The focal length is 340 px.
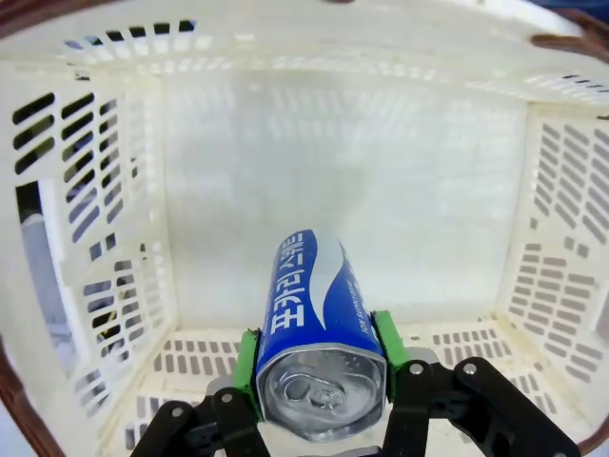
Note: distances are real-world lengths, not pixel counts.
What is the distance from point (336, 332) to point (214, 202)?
202mm

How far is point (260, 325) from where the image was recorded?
32.6 cm

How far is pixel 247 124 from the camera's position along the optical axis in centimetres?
26.1

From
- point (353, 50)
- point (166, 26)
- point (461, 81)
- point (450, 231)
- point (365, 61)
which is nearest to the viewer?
point (166, 26)

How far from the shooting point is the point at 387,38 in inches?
5.19

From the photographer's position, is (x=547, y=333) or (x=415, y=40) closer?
(x=415, y=40)

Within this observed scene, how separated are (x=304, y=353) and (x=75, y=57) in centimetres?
17.8

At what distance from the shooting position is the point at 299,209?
0.29m

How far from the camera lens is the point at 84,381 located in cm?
16.7

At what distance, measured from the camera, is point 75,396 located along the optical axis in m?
0.15

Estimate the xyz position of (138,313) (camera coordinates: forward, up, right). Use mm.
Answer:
(244, -53, -136)

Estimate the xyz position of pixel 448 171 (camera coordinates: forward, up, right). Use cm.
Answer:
(28.7, 6.7, 12.3)

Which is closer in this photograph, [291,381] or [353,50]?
[291,381]

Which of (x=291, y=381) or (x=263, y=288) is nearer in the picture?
(x=291, y=381)

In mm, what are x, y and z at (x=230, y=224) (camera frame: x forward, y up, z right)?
(289, 19, -69)

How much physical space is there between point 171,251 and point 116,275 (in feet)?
0.27

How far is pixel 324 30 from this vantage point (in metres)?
0.13

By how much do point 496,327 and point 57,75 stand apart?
1.396 ft

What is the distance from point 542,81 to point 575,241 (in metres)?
0.14

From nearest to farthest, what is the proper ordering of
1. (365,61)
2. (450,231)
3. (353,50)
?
(353,50), (365,61), (450,231)

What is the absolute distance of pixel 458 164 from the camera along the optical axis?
284mm

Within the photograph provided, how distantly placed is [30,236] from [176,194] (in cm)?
15.4

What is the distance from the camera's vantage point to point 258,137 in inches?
10.47
